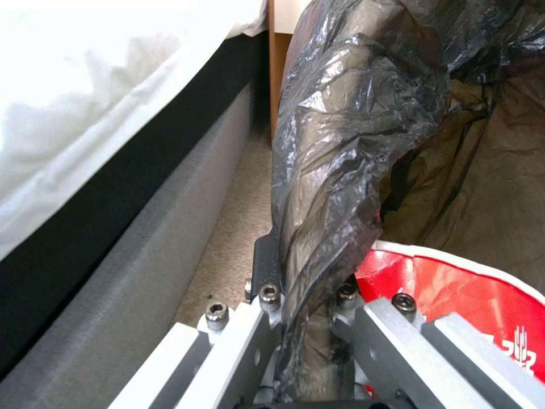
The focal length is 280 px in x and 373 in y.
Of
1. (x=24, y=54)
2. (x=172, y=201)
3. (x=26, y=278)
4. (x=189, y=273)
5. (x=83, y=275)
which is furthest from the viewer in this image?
(x=189, y=273)

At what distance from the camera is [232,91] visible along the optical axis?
2.048 feet

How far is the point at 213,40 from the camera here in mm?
423

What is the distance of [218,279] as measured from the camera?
0.580 m

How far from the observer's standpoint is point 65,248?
0.317 metres

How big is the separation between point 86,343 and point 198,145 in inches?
12.56

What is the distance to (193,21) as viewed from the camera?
360 millimetres

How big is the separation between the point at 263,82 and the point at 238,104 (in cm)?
19.3

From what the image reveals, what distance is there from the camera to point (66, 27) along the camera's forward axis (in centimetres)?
23.2

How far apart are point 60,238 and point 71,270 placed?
4.2 cm

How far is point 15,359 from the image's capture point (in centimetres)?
29.8

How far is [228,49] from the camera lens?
0.539 m

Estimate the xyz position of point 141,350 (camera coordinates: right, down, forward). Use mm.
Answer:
(-206, 172, 439)

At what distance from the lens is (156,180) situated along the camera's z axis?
448 millimetres

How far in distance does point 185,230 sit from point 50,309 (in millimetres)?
223

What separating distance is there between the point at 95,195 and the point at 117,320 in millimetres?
132

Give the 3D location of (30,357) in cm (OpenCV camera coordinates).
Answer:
(-26.7, 12.5, 30.5)

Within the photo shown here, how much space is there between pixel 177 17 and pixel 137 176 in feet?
0.570

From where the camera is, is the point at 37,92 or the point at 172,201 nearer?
the point at 37,92

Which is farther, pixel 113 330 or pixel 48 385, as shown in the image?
pixel 113 330

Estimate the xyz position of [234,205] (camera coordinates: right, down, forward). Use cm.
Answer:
(-9.3, -0.1, 70.0)

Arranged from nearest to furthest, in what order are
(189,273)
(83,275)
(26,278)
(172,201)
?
(26,278), (83,275), (172,201), (189,273)

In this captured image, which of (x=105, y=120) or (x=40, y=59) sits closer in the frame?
(x=40, y=59)
